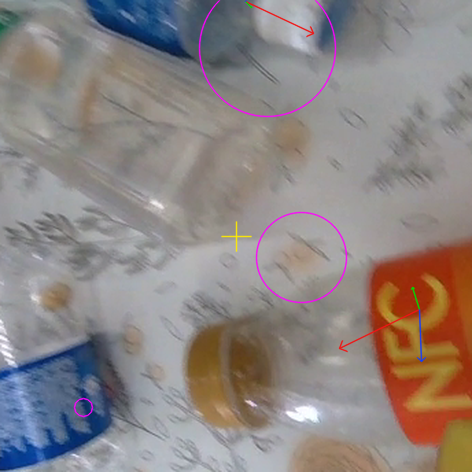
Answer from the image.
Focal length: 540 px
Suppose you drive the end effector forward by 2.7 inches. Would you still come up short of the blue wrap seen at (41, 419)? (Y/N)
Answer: Y
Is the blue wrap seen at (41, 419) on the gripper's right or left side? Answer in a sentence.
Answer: I'd say left.
